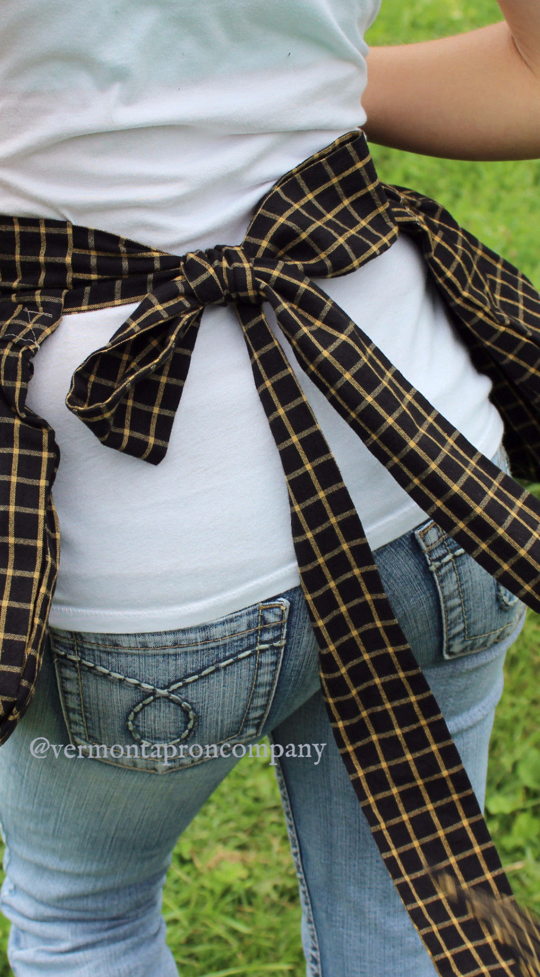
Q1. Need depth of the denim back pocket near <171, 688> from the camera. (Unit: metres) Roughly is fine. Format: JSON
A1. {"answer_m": 0.88}

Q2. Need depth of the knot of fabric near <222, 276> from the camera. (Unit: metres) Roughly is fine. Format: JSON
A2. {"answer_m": 0.87}

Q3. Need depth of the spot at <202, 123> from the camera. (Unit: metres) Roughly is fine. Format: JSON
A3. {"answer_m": 0.84}

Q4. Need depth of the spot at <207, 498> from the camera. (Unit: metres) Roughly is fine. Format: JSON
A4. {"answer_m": 0.86}

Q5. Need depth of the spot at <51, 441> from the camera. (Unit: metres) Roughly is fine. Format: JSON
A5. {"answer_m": 0.86}

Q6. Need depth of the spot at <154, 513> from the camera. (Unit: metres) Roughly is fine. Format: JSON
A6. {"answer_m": 0.86}

